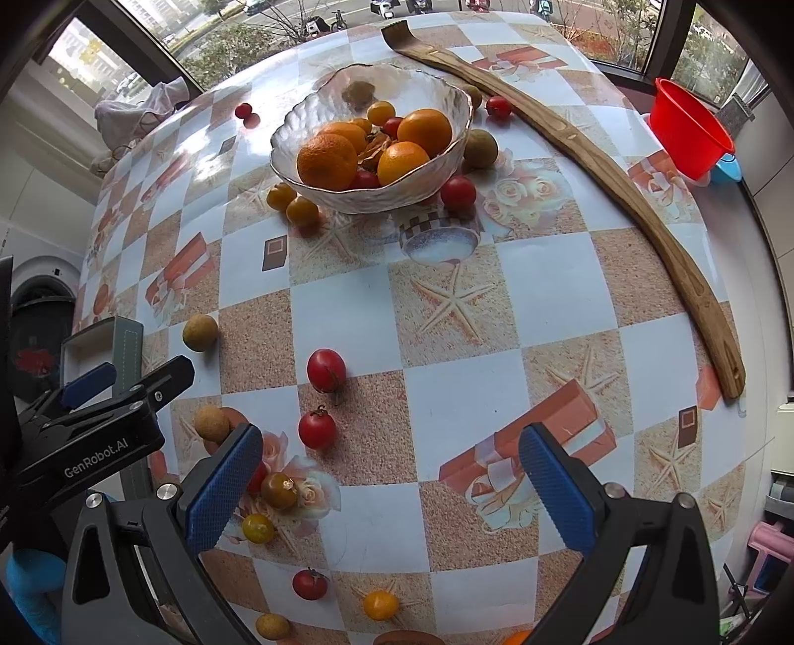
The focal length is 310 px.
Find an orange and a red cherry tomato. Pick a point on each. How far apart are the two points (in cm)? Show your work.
Orange: at (401, 158), depth: about 15.4 cm
Red cherry tomato: at (326, 372), depth: about 16.4 cm
Offset across the image: about 12.9 cm
Depth offset = 16.4 - 15.4 = 1.0 cm
Distance = sqrt(offset across the image^2 + depth offset^2) = sqrt(12.9^2 + 1.0^2) = 12.9 cm
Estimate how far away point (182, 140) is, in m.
0.280
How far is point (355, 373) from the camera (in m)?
0.175
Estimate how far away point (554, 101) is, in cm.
17.3
